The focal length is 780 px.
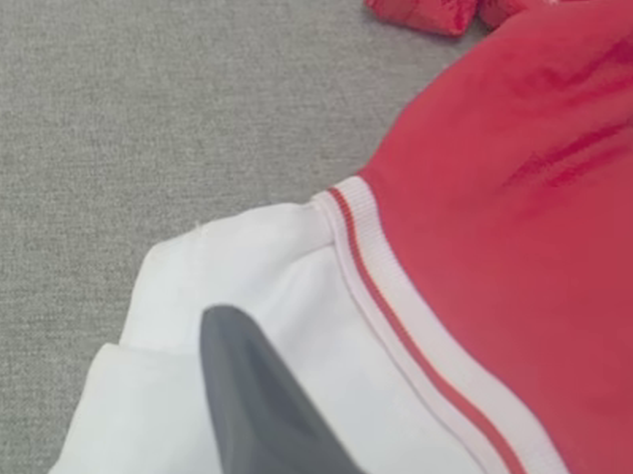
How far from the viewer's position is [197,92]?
27.6 cm

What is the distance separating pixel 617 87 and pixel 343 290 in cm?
12.4

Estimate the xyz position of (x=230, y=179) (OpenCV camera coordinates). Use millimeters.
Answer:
(-27, -18, 248)

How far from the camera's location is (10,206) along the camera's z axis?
0.223 meters

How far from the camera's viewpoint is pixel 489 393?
20.7 cm

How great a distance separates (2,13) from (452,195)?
191mm

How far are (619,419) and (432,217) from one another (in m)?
0.069

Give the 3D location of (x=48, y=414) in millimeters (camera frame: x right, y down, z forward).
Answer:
(-64, 44, 181)

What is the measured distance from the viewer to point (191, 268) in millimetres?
212

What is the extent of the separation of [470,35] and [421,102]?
7.6cm

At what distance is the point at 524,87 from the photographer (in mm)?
266

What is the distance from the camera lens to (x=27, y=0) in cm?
31.0

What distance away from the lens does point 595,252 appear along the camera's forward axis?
24.4 cm

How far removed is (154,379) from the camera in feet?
0.612

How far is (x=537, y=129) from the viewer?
0.856 ft

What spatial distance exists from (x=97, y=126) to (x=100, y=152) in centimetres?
1.4

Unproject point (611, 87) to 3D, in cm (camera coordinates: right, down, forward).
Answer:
(8.9, -4.7, 28.2)

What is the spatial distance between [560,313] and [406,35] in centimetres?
13.8
